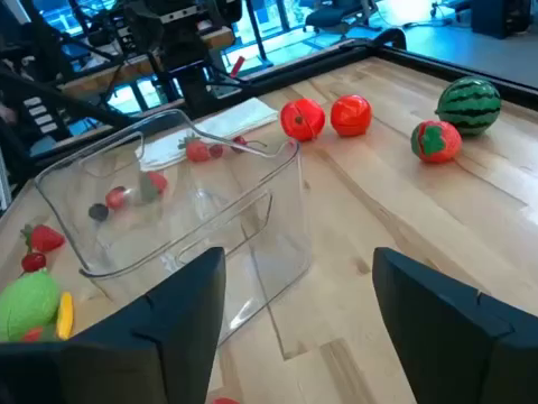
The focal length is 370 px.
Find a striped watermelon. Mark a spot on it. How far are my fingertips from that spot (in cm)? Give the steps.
Where the fingertips would meet: at (310, 263), depth ~ 10.9 cm
Striped watermelon: at (469, 102), depth ~ 38.2 cm
Forward = object depth - fingertip depth = 38.2 - 10.9 = 27.3 cm
Right of the fingertips ~ 19.4 cm
Down from the fingertips ~ -12.2 cm
Distance = sqrt(forward**2 + right**2 + down**2) = sqrt(27.3**2 + 19.4**2 + (-12.2)**2) = 35.6 cm
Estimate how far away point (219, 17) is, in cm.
48.7
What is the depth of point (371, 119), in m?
0.51
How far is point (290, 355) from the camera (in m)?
0.25
